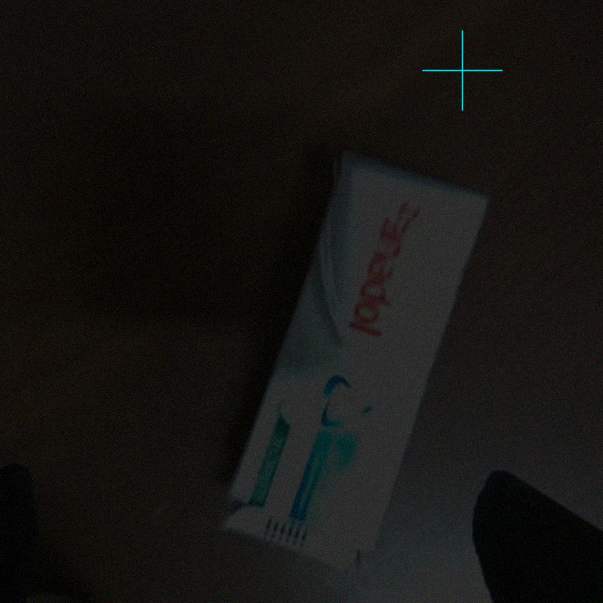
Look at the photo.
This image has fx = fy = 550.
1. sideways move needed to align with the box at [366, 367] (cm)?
3.4cm right.
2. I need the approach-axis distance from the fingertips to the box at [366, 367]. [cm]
7.4cm.
